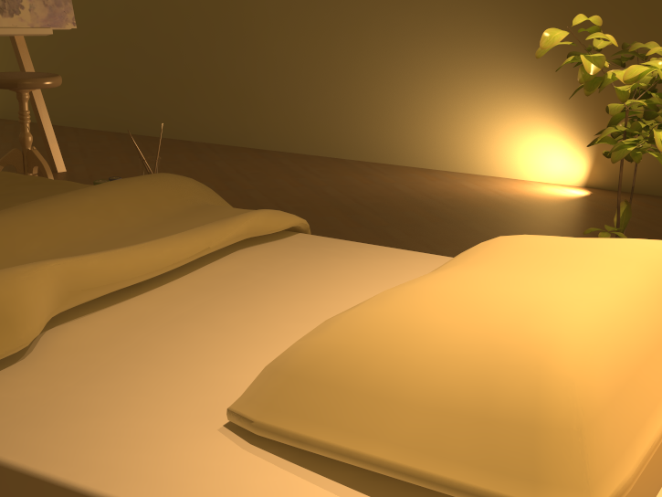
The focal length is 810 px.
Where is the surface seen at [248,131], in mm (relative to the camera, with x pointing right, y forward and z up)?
(-526, 5169, 751)

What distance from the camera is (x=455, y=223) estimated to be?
3535 millimetres

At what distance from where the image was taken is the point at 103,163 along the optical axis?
457 centimetres

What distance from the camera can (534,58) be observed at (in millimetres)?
4293

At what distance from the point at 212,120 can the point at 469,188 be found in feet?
6.23

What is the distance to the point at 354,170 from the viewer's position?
4.60 metres

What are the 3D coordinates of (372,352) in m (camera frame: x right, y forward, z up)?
(0.05, 0.97, -0.12)

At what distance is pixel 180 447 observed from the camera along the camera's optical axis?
0.98 metres

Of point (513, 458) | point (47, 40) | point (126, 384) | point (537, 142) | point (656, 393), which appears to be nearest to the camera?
point (513, 458)

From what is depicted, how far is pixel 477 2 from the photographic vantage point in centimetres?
435

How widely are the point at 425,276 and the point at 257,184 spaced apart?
10.0ft

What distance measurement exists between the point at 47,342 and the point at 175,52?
14.0 feet

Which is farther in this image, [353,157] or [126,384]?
[353,157]

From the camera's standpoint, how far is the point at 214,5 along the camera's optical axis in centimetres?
505

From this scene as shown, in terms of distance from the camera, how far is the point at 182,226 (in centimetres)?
179

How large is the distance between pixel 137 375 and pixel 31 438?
0.20m

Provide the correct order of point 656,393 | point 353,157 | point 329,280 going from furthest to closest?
point 353,157 > point 329,280 > point 656,393

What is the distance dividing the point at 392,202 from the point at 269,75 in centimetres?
156

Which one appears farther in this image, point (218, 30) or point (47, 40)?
point (47, 40)

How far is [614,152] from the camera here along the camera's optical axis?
5.19ft

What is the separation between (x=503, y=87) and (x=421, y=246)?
1613mm

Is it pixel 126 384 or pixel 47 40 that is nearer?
pixel 126 384

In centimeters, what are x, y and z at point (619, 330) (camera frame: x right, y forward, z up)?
(34, 95, -10)
